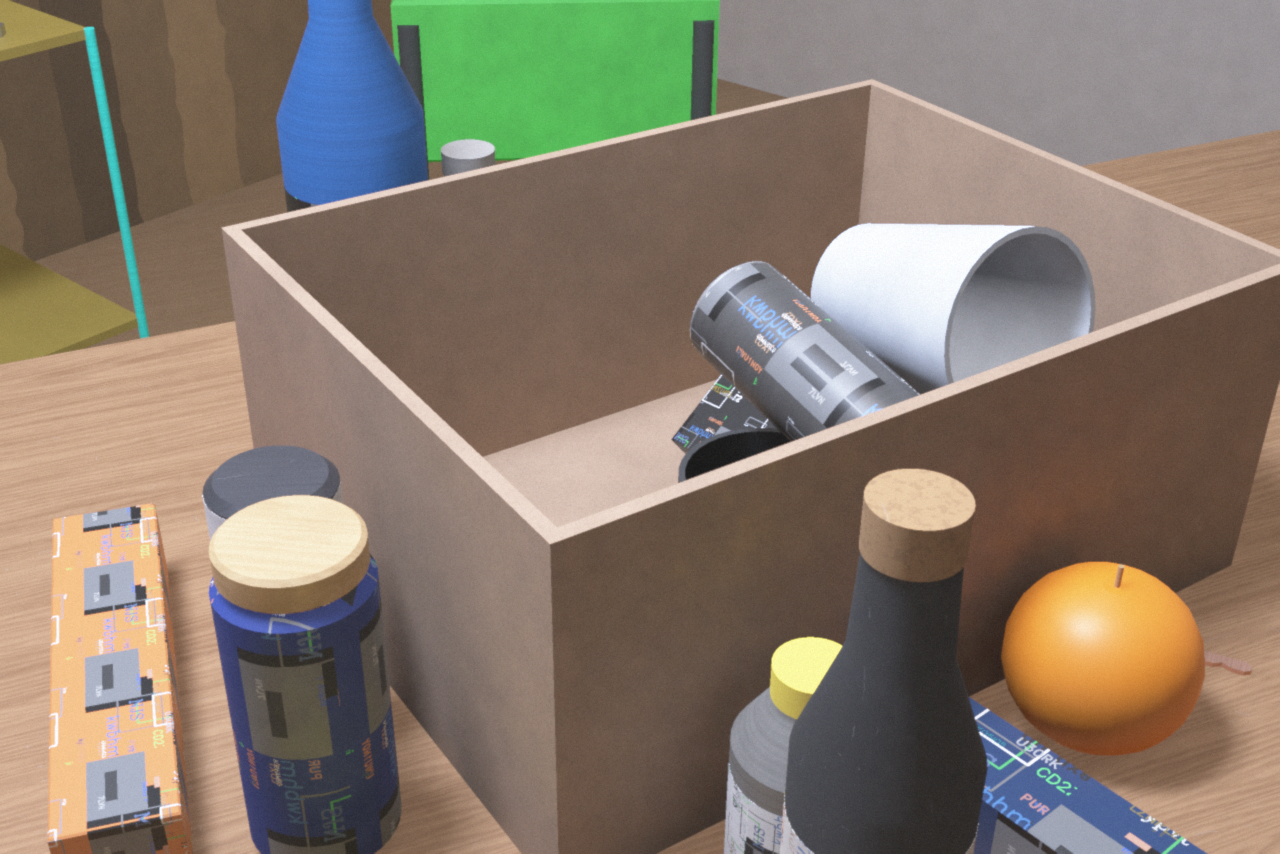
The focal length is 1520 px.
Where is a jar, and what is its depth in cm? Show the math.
Position in the image: (306, 676)
Edges: (225, 685), (387, 669)
Span in the image = sqrt((387 - 225)^2 + (685 - 669)^2) = 163 px
Actual span ≈ 5.8 cm
Distance = focal length * actual span / span in the image = 1520 * 5.8 / 163 = 54.1 cm
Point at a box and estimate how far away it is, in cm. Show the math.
Position in the image: (114, 691)
Edges: (50, 678), (176, 678)
Span in the image = 176 - 50 = 126 px
Actual span ≈ 5.2 cm
Distance = focal length * actual span / span in the image = 1520 * 5.2 / 126 = 62.7 cm
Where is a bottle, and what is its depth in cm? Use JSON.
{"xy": [894, 691], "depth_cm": 43.0}
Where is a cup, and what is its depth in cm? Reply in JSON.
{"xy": [925, 285], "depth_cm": 65.6}
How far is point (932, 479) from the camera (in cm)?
42.4
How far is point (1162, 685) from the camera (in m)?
0.617
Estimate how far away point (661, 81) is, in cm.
201.2
